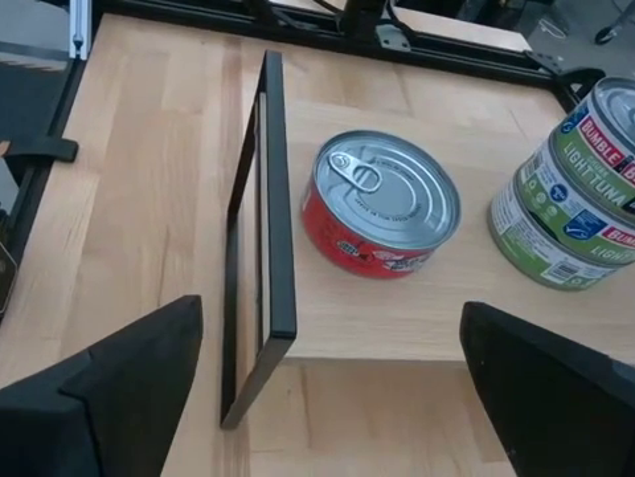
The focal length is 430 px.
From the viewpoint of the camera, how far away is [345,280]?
0.764 feet

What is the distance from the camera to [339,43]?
0.636 meters

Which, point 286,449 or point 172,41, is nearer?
point 286,449

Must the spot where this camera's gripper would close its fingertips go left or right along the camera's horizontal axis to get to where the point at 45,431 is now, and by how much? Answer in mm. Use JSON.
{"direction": "left", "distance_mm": 36}

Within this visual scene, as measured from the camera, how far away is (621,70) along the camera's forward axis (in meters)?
3.139

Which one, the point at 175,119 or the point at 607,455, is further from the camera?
the point at 175,119

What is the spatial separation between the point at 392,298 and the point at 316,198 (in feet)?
0.224

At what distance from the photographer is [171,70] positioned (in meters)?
0.524

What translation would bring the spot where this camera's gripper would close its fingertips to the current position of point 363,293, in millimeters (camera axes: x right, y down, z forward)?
(19, 10, 122)

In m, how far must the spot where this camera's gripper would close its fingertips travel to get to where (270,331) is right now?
0.070

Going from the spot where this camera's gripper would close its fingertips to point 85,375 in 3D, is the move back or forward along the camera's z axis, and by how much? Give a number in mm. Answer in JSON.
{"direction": "back", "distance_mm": 47}

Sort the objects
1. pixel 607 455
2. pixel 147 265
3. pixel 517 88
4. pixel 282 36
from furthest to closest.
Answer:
pixel 517 88 → pixel 282 36 → pixel 147 265 → pixel 607 455

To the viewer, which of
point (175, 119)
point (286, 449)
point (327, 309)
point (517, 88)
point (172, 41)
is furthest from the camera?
point (517, 88)

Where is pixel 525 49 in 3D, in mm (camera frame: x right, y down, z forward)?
(372, -337, 782)

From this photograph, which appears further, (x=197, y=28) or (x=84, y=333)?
(x=197, y=28)

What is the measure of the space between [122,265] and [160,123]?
18.6cm

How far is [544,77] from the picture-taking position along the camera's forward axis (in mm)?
746

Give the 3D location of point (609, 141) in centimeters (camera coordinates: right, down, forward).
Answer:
(14.0, -4.7, 21.1)

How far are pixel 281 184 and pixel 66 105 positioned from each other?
1.185 feet

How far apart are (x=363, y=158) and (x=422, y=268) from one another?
7.2cm

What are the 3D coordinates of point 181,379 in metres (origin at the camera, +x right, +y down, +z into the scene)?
(-0.029, 0.030, 0.090)

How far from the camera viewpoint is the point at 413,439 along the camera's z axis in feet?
1.125

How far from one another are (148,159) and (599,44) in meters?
3.946

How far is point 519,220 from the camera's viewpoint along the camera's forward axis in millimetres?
261

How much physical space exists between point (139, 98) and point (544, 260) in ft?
1.443

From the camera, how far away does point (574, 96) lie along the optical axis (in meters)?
0.738

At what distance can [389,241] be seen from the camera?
0.704 ft
